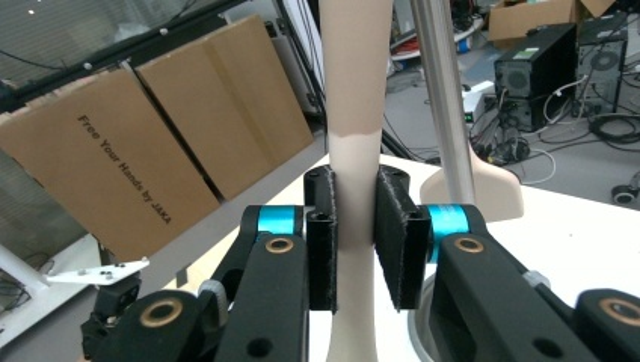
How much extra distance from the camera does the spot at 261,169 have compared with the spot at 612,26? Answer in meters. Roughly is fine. About 0.8 m.
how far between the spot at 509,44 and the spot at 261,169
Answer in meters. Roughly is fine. About 2.0 m.
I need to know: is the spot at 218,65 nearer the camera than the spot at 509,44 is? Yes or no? Yes.
